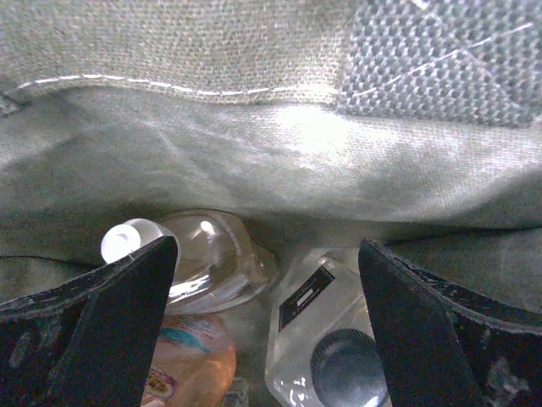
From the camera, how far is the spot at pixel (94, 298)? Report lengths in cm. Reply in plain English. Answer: I'd estimate 8.2 cm.
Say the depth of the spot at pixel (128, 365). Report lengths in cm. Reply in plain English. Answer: The depth is 9.9 cm.
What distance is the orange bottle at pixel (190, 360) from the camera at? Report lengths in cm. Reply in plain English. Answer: I'd estimate 20.2 cm.
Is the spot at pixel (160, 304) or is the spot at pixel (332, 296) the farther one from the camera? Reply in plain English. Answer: The spot at pixel (332, 296) is the farther one.
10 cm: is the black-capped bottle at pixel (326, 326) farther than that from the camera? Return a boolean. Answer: true
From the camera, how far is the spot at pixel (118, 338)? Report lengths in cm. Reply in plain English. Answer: The spot at pixel (118, 338) sits about 9.2 cm away.
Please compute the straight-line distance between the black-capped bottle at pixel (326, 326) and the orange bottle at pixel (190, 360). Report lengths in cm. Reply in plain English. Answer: Estimated: 9.6 cm.
